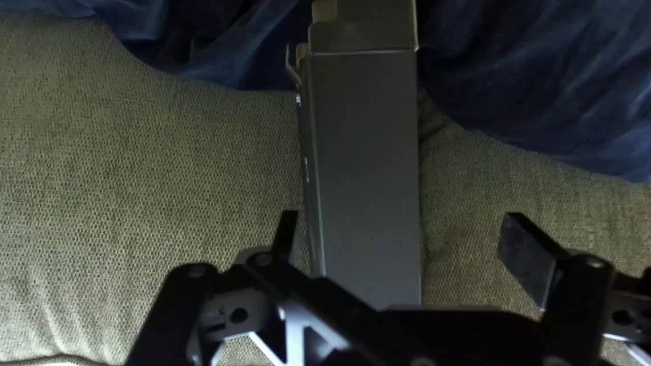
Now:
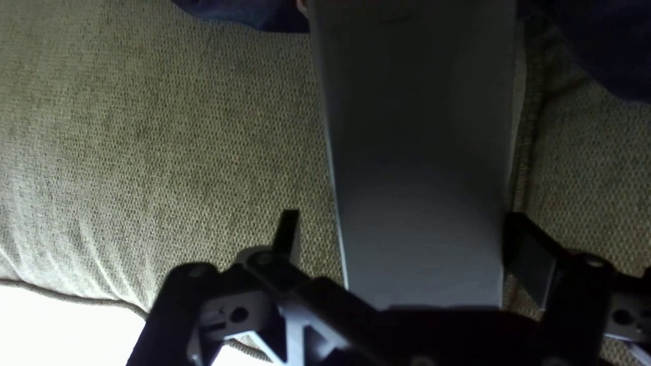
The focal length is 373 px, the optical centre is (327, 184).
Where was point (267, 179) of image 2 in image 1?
[236, 202]
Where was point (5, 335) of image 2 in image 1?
out of view
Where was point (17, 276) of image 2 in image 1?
out of view
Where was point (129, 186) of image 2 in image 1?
[96, 221]
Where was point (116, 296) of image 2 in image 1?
[56, 348]
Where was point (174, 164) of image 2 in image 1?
[147, 196]
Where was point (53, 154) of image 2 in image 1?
[1, 198]
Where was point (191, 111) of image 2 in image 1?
[163, 150]
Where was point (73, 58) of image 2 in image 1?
[28, 108]
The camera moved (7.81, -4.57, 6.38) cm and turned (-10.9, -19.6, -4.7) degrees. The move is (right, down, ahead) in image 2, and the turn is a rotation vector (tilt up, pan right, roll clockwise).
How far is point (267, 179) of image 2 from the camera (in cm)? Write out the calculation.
Same point in image 1: (236, 202)
Lens distortion: small
Without the rotation = (236, 202) rotated by (10.9, 19.6, 4.7) degrees = (367, 128)
Parallax in x = 367 - 267 = 100 px
Pixels from centre = 367 - 327 = 40 px
Depth = (focal length * move right - pixels from centre * move ahead) / parallax = (373 * 7.81 - 40 * 6.38) / 100 = (2913.13 - 255.2) / 100 = 2657.93 / 100 = 26.6 cm
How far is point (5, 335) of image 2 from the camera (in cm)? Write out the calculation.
Same point in image 1: out of view, so can't triangulate
Estimated depth ≈ 44.2 cm
